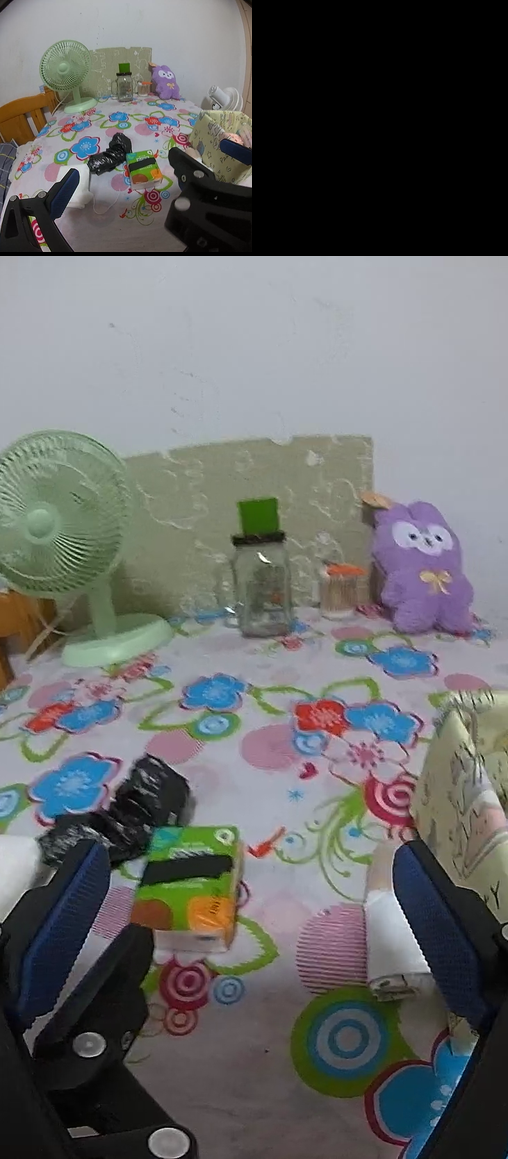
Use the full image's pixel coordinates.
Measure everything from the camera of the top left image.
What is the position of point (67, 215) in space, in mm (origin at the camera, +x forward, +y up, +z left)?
(139, -146, 99)

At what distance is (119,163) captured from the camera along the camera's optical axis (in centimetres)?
23.3

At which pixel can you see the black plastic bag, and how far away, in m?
(111, 157), 0.226 m

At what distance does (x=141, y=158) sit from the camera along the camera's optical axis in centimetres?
21.6

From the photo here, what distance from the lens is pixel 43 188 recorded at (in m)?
0.18

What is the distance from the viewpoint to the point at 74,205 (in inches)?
5.72

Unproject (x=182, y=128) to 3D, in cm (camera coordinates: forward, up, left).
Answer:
(34.1, -0.7, -17.3)

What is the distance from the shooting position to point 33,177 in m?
0.20

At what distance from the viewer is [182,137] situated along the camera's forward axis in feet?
1.01

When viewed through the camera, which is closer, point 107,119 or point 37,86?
point 107,119

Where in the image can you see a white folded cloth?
(80, 186)

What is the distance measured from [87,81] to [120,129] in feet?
1.37

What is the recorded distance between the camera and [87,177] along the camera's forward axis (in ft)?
0.63

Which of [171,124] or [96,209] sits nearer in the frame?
[96,209]

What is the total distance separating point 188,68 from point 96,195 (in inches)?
33.02

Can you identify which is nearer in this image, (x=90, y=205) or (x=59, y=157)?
(x=90, y=205)

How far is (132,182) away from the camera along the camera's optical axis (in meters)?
0.18

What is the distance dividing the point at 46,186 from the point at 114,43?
2.227ft

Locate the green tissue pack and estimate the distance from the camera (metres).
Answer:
(143, 169), 0.192 metres

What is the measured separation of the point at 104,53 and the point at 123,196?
25.56 inches

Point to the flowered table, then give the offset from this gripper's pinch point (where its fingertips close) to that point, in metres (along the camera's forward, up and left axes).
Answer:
[107,223], offset (0.006, -0.099, 0.030)
